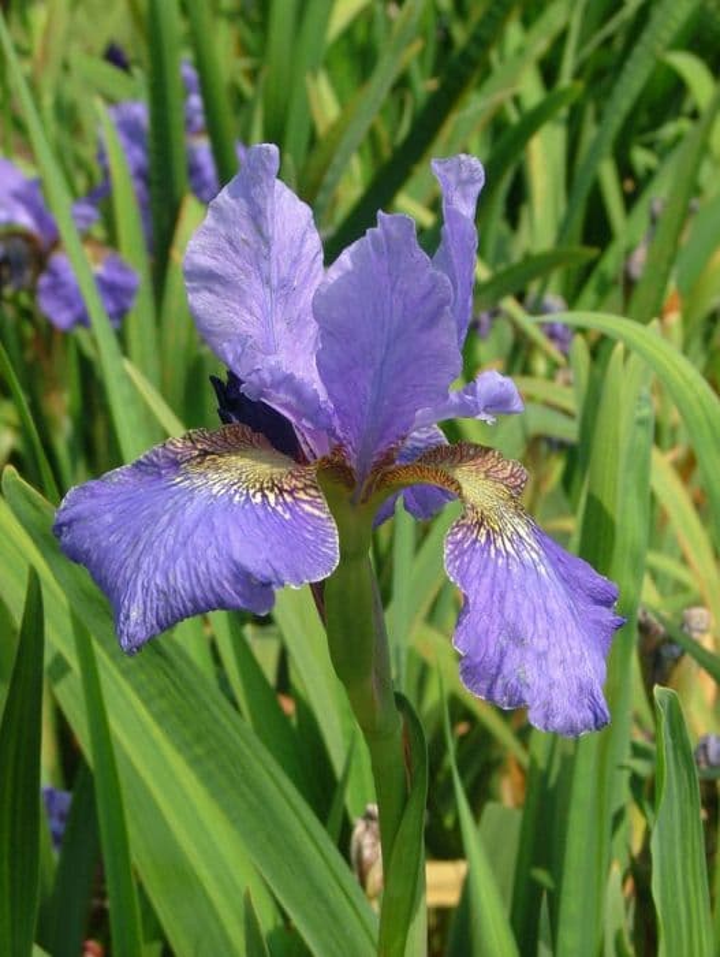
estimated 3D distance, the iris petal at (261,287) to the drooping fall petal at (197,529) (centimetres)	5.7
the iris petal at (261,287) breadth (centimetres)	2.2
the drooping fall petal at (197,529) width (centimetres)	2.6
